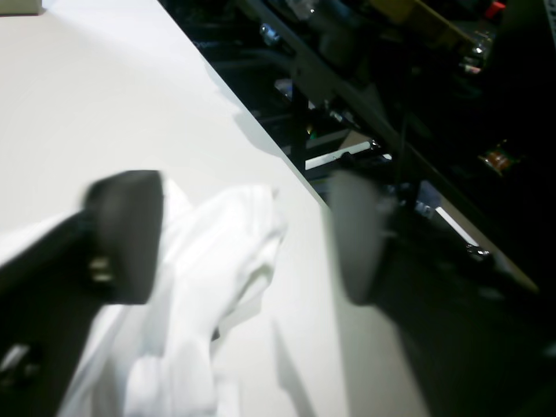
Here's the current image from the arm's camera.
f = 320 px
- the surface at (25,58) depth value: 12.5 in
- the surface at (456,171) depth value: 12.0 in
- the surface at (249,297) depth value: 9.7 in
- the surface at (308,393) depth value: 9.0 in
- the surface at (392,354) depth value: 10.6 in
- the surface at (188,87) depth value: 14.8 in
